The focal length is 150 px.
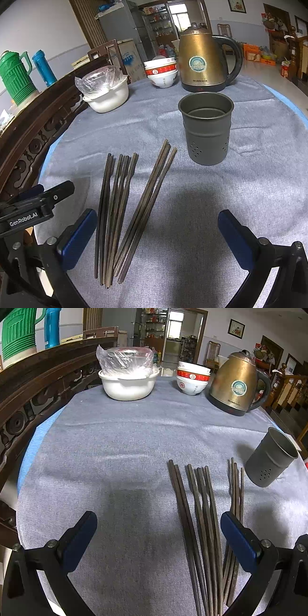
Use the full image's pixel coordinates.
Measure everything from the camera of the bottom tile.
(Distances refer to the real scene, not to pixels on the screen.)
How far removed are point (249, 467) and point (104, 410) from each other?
369 millimetres

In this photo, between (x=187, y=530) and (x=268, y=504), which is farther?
(x=268, y=504)

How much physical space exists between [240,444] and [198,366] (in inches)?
11.71

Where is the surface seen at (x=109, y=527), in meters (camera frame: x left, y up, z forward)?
(0.060, -0.087, 0.173)

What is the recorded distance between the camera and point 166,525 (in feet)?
0.603

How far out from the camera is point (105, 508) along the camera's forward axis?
190 mm

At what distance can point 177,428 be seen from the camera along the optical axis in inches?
12.80

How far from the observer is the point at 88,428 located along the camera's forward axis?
30.0 cm

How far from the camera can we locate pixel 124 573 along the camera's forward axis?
136 mm

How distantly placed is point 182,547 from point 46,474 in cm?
25.4

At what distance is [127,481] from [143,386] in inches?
10.85

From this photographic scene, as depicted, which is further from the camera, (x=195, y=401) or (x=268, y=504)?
(x=195, y=401)

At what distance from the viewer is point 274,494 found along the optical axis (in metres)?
0.227

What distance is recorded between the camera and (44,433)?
0.277 meters

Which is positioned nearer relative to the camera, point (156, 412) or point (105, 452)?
point (105, 452)

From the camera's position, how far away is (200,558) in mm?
155

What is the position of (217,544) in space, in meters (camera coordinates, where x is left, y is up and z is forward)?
(-0.088, -0.114, 0.166)
